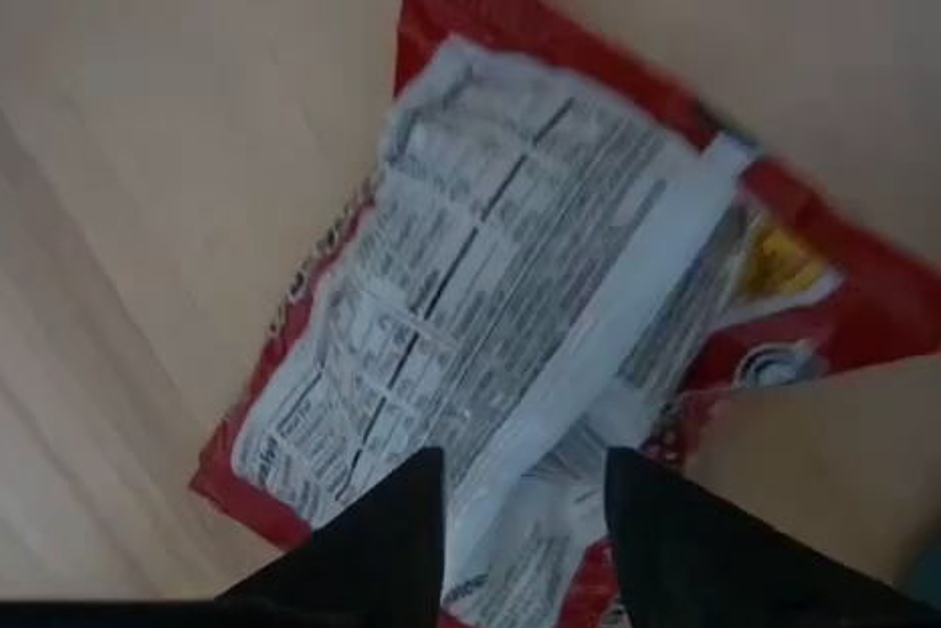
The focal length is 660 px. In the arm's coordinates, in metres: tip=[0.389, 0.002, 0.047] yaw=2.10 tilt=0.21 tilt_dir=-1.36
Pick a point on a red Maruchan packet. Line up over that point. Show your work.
Red Maruchan packet: at (513, 303)
Where the gripper would land: (549, 437)
Offset right in the picture ≈ -0.007 m
Offset up in the picture ≈ 0.027 m
Picture right, in the arm's axes = (cos(yaw), sin(yaw)) = (cos(2.10), sin(2.10)) = (-0.505, 0.863)
Picture up, in the arm's axes = (-sin(yaw), cos(yaw)) = (-0.863, -0.505)
Move = offset right × picture right + offset up × picture up = -0.007 × (-0.505, 0.863) + 0.027 × (-0.863, -0.505) = (-0.020, -0.020) m
Target = tip + move = (0.389, 0.002) + (-0.020, -0.020) = (0.369, -0.018) m
Distance to move = √((-0.020)² + (-0.020)²) = 0.028 m
Lined up before moving (within 0.02 m)? 0.028 ≥ 0.02, so no
